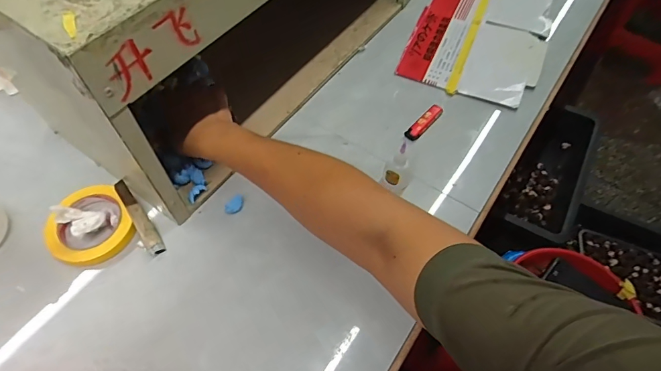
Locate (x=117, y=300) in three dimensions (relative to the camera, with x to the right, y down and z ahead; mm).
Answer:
(-255, 138, 490)

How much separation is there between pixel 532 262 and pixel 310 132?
1.659ft

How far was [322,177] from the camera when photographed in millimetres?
399

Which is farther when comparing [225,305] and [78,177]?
[78,177]

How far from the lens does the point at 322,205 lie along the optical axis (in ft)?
1.325

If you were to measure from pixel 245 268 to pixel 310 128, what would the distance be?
235 millimetres

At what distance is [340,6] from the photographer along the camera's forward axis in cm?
71.7

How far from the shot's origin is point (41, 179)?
1.892 ft

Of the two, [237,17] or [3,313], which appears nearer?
[237,17]

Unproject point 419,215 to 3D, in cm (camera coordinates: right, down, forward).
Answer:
(8.3, 2.8, 38.0)

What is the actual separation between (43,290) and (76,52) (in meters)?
0.330

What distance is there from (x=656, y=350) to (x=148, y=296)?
0.485 m

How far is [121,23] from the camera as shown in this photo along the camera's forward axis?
32.9cm

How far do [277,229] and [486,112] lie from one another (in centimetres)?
38.4

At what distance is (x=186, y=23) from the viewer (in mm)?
381

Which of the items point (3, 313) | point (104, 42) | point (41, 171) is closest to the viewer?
point (104, 42)

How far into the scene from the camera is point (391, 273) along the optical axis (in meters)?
0.379

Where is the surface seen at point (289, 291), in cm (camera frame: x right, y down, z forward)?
(-5.0, 13.0, 50.0)

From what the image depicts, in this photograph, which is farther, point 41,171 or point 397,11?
point 397,11

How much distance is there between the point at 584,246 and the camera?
1.216 meters

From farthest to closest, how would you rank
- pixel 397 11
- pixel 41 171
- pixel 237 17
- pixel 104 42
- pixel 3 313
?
1. pixel 397 11
2. pixel 41 171
3. pixel 3 313
4. pixel 237 17
5. pixel 104 42

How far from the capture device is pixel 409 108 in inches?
25.20

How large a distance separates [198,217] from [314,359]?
23.6 centimetres
